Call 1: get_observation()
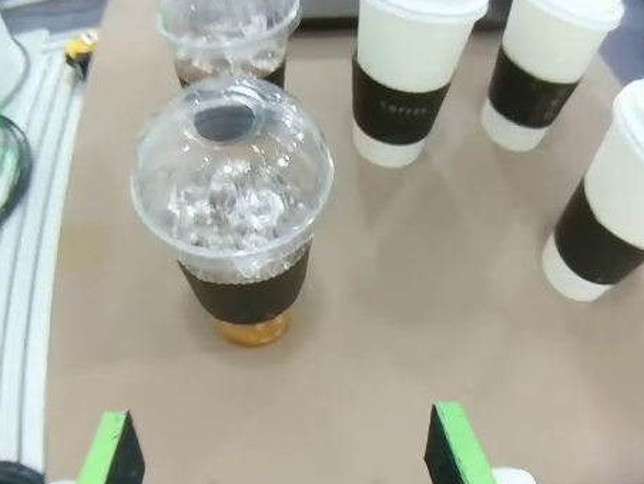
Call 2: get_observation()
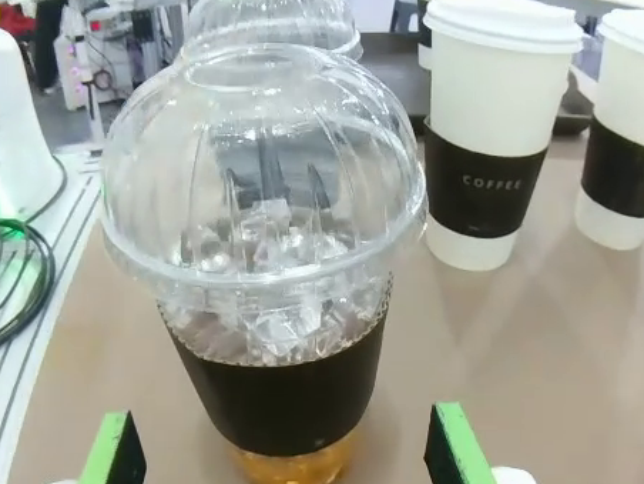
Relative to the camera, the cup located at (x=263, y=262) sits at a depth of 10.7 cm.
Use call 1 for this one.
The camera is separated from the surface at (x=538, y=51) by 35.2 cm.
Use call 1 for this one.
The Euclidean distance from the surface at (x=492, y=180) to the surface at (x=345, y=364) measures 20.9 cm.
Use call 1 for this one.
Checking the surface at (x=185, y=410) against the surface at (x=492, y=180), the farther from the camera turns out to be the surface at (x=492, y=180).
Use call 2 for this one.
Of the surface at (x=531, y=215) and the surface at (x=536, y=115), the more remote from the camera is the surface at (x=531, y=215).
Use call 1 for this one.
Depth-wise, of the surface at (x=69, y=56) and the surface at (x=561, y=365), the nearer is the surface at (x=561, y=365).
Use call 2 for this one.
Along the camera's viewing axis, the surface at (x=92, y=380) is 26.2 cm out.
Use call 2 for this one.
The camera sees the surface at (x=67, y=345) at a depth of 28.1 cm.
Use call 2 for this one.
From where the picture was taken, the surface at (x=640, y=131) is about 28.6 cm away.
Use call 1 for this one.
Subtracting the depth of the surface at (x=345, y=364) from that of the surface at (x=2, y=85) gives 29.9 cm.
